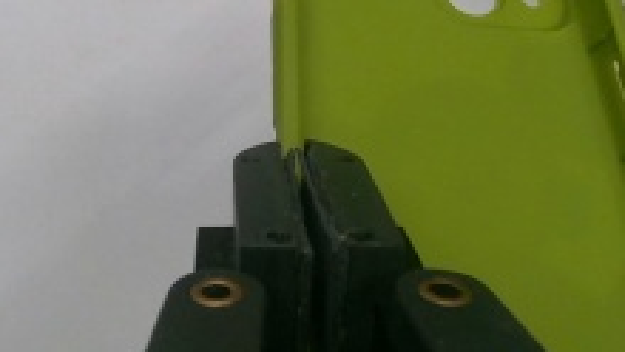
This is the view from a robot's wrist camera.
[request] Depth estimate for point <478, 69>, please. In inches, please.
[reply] 4.9
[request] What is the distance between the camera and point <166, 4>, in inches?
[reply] 11.2
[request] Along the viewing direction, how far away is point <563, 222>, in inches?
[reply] 4.3
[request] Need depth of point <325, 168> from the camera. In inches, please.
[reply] 3.5
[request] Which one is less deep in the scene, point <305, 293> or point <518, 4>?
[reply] point <305, 293>
